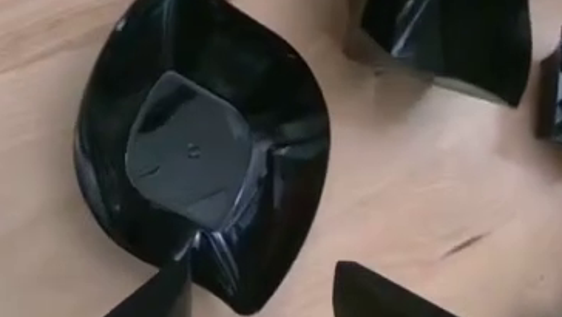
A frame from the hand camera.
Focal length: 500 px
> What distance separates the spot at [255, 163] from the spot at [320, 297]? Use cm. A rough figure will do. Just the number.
6
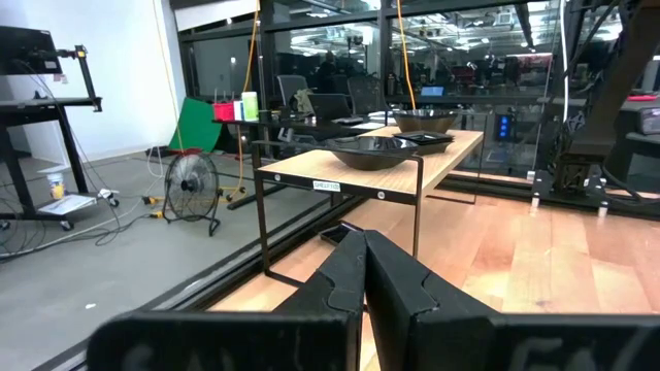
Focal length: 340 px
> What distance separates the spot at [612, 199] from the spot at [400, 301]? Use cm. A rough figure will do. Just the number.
75
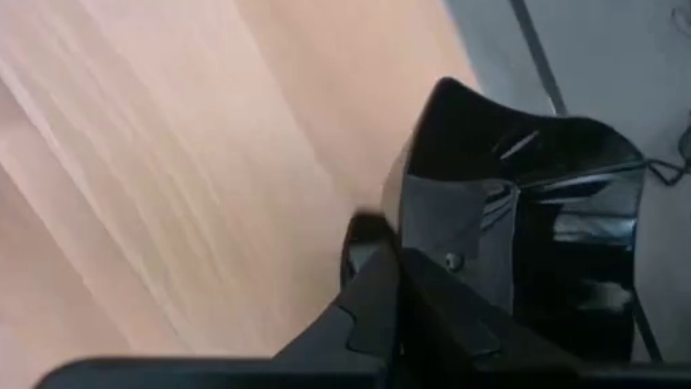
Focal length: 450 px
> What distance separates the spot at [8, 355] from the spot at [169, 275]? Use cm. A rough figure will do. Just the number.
18
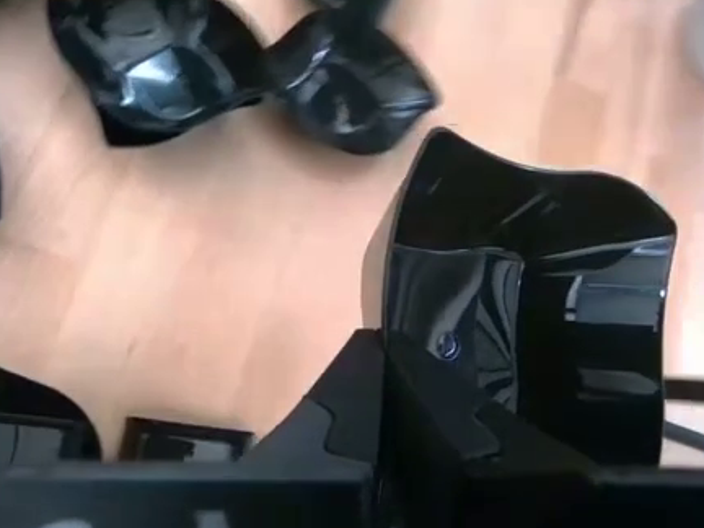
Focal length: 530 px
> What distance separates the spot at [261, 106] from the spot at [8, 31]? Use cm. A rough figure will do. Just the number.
14
